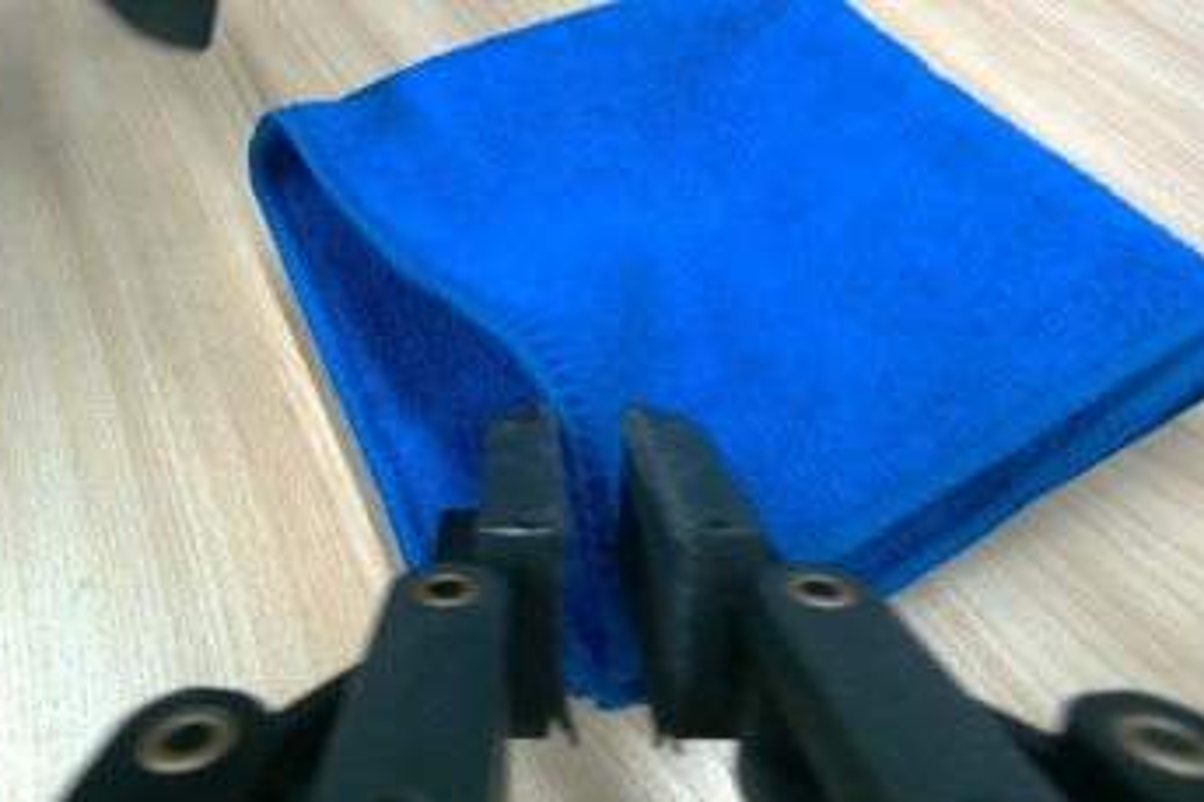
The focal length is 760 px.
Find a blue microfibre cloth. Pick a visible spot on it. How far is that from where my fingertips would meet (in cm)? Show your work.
Where the fingertips would meet: at (579, 478), depth ≈ 11.2 cm
Blue microfibre cloth: at (666, 204), depth ≈ 16.9 cm
Ahead = object depth - fingertip depth = 16.9 - 11.2 = 5.7 cm
Right of the fingertips ≈ 2.4 cm
Down from the fingertips ≈ -5.7 cm
Straight-line distance = √(ahead² + right² + down²) = √(5.7² + 2.4² + (-5.7)²) = 8.4 cm
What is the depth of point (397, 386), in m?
0.153
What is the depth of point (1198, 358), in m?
0.119
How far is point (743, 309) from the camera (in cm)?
15.1
